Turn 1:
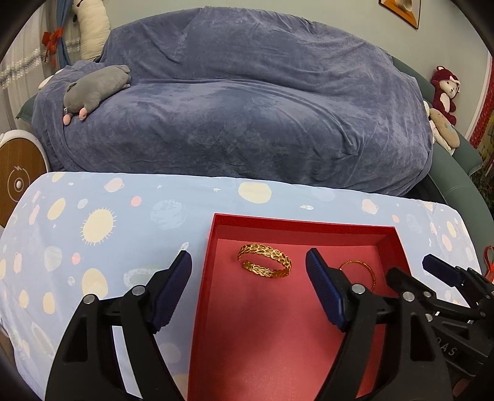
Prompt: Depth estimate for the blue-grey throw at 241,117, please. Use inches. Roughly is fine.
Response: 24 inches

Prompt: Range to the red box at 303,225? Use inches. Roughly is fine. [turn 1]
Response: 8 inches

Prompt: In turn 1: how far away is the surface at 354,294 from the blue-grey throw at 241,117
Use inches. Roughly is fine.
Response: 26 inches

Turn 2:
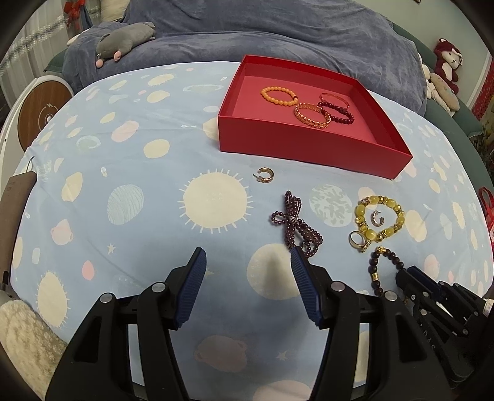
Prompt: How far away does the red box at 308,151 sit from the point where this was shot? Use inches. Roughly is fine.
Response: 8 inches

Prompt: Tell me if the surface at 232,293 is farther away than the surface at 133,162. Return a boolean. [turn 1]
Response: False

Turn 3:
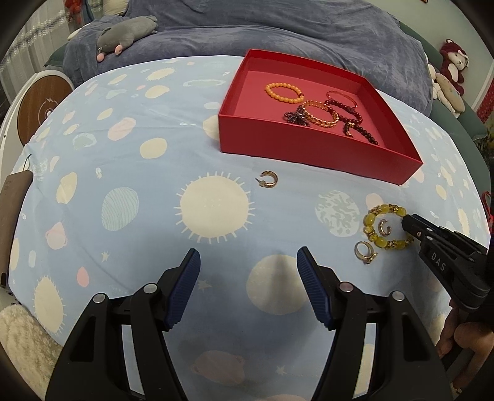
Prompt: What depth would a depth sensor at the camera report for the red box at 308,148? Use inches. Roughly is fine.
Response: 7 inches

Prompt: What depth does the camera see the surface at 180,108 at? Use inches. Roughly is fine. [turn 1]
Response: 24 inches

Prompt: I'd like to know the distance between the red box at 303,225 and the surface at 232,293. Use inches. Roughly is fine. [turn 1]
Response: 4 inches

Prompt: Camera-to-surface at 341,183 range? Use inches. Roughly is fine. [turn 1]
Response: 31 inches

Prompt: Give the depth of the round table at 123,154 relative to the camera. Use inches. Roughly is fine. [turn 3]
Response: 7 inches

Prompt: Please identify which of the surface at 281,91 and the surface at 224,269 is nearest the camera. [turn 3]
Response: The surface at 224,269

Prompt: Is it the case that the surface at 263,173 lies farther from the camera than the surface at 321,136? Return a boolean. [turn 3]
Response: True

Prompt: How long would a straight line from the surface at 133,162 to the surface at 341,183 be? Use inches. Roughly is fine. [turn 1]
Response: 36 inches

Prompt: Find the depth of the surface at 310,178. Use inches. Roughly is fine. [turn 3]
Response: 7 inches

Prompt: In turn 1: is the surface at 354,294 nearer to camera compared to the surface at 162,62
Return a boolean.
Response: True

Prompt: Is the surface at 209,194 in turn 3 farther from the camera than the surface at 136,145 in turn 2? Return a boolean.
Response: False

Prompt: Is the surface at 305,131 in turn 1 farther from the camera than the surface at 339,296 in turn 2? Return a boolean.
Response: True

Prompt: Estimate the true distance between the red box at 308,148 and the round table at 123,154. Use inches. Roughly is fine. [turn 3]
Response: 8 inches

